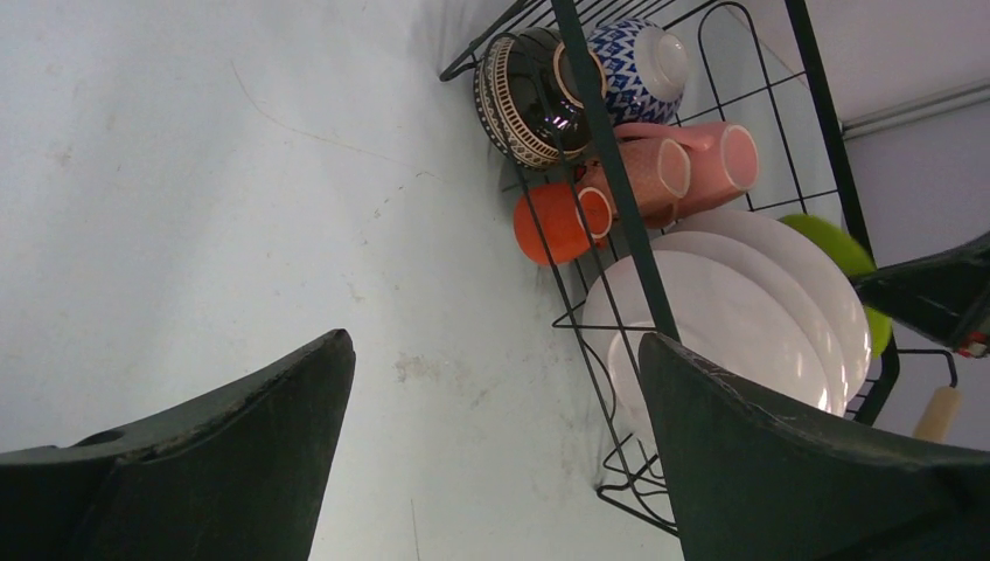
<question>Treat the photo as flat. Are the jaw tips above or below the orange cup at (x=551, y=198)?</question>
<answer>Below</answer>
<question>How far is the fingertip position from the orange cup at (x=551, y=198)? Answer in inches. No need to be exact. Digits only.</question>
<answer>9</answer>
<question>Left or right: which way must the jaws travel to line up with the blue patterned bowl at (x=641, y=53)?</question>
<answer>right</answer>
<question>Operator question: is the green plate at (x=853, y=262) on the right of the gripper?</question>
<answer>Yes</answer>
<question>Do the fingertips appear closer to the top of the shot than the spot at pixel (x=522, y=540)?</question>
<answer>Yes</answer>
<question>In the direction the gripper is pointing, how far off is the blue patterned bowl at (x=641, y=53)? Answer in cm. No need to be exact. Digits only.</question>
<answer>35</answer>
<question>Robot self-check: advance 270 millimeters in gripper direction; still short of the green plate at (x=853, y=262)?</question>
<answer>No</answer>
